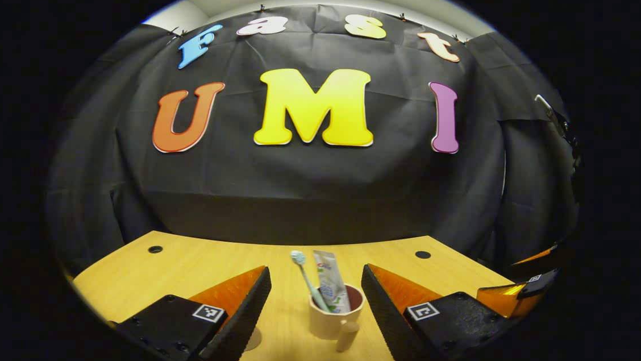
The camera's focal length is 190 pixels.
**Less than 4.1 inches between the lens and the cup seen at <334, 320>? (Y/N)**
N.

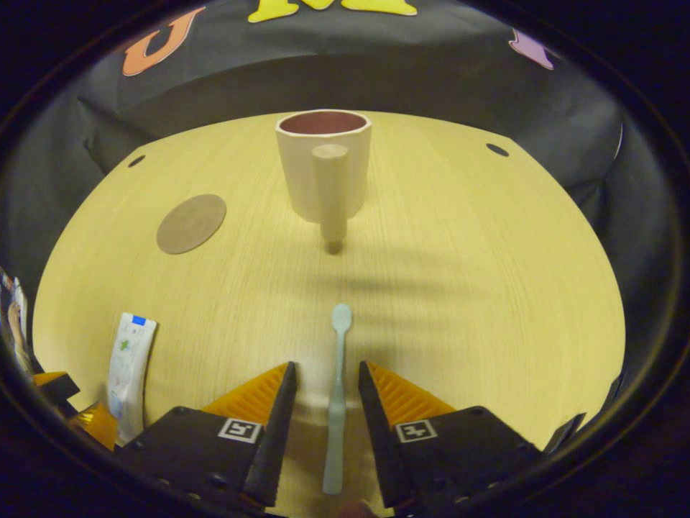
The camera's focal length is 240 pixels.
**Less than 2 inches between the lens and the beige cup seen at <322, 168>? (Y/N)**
N.

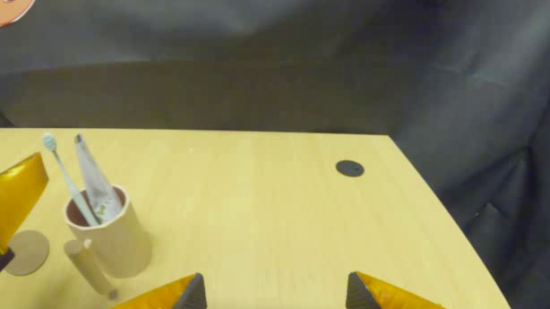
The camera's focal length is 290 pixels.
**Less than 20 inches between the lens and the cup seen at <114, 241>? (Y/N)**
Y.

